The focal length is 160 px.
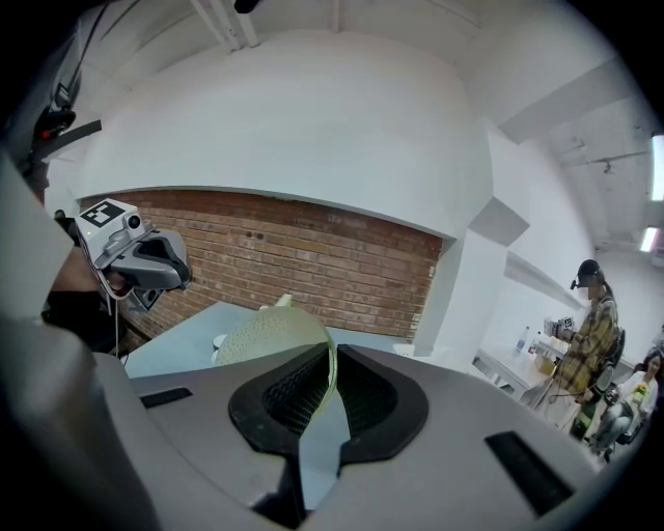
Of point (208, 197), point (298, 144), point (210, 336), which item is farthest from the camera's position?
point (208, 197)

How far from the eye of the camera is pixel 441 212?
0.703 metres

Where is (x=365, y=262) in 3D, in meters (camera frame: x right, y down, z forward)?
(0.188, -0.027, 0.871)

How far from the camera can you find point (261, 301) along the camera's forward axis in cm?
88.3

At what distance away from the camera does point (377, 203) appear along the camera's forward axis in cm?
69.1

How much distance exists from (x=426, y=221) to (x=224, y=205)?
1147mm

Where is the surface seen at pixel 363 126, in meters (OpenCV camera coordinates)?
(0.159, -0.722, 0.629)

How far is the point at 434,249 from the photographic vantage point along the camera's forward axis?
869mm

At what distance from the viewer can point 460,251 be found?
69.9cm

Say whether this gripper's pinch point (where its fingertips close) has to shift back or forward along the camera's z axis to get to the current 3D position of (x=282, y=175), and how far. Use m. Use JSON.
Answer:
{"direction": "forward", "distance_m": 0.556}

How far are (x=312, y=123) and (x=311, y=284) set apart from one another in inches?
33.90

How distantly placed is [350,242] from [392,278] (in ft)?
1.081

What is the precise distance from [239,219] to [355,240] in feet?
2.259

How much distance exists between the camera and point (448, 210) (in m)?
0.702

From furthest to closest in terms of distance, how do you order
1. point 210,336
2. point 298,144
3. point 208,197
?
point 208,197 > point 298,144 > point 210,336

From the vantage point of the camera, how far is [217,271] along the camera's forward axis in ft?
2.804

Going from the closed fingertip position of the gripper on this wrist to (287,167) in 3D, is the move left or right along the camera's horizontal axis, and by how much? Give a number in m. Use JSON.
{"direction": "left", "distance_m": 0.204}

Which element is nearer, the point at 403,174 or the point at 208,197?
the point at 403,174

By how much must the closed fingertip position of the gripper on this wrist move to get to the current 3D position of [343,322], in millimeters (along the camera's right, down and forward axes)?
(76, 273, 805)

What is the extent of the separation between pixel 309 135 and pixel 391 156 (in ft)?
1.371

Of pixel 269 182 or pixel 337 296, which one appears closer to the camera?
pixel 269 182

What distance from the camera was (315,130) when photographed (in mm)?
629

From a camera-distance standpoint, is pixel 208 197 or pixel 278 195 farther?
pixel 208 197

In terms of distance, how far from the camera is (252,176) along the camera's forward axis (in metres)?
0.658

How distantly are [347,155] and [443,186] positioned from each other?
537mm

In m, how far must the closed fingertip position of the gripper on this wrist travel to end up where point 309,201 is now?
0.746

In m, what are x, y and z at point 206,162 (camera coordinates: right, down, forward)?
(-0.698, -0.588, 0.634)
